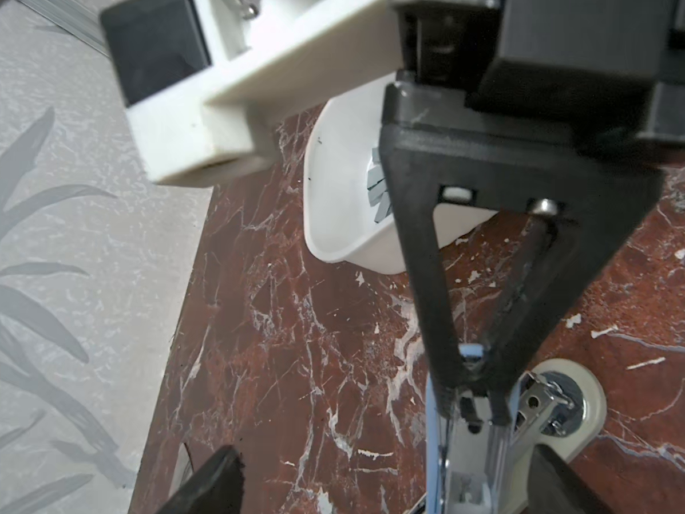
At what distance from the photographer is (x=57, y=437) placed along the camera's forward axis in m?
0.528

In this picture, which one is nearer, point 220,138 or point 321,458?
point 220,138

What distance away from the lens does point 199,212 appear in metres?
0.742

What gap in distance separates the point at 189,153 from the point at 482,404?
103mm

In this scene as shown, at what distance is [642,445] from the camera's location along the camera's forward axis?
152 millimetres

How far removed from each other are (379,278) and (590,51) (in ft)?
0.849

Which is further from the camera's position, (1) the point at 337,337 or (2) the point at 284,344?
(2) the point at 284,344

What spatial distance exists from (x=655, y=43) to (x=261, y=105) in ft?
0.313

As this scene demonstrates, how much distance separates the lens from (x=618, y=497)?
153 millimetres

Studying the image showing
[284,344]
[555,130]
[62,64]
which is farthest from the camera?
[62,64]

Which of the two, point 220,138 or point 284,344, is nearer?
point 220,138

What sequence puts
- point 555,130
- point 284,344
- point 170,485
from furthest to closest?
point 170,485 > point 284,344 > point 555,130

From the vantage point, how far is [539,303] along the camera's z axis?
0.095 metres

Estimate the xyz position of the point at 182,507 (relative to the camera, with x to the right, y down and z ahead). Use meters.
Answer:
(-0.029, 0.044, 0.077)

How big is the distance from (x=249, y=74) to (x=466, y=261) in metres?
0.192

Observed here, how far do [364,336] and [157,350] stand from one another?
44.7cm

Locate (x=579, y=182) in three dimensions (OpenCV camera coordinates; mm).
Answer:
(54, -16, 81)

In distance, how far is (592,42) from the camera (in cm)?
5.6

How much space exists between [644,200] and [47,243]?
0.689m

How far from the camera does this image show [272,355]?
39.1cm

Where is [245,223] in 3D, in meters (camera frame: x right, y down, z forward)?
(-0.132, -0.044, 0.559)

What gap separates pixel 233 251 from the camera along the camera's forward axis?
55.4cm

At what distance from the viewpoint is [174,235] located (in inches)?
27.53
